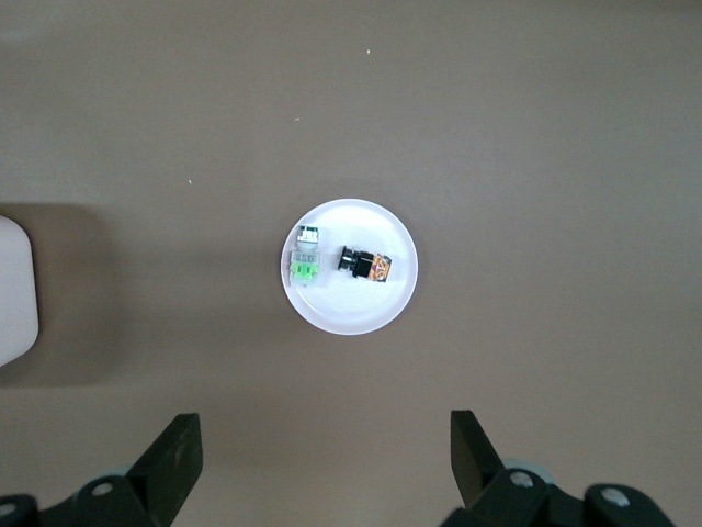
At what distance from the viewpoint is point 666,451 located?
631mm

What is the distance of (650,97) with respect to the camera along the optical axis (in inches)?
22.62

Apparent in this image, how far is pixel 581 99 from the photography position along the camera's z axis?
0.573 metres

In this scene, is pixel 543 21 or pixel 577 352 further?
pixel 577 352

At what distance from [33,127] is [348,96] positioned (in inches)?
16.63

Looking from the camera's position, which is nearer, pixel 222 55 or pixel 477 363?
pixel 222 55

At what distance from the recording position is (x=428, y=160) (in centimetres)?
57.8

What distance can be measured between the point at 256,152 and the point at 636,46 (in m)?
0.532

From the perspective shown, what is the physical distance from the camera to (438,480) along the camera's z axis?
629 millimetres

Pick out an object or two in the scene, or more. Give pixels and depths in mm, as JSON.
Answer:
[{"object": "orange switch", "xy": [363, 266], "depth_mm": 568}, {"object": "white plate", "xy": [351, 313], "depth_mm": 595}]

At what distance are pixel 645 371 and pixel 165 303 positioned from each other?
27.57 inches

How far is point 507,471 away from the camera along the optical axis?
11.0 centimetres

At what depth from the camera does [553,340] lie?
0.609m

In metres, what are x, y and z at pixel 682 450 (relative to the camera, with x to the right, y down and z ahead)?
(0.494, 0.278, 0.631)

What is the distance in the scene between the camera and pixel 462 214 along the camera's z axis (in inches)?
23.10

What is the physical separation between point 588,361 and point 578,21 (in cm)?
47.1

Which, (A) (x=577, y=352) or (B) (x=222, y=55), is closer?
(B) (x=222, y=55)

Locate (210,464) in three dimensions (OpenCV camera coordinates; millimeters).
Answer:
(-211, 293, 619)
